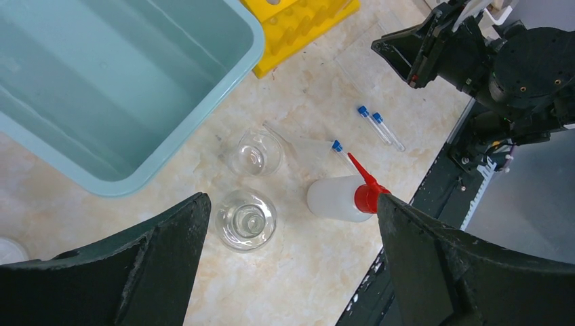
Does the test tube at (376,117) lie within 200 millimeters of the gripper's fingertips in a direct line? No
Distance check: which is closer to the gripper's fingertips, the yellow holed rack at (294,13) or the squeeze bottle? squeeze bottle
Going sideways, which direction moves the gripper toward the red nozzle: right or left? right
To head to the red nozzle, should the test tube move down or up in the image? down
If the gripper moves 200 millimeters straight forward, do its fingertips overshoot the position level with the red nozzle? Yes
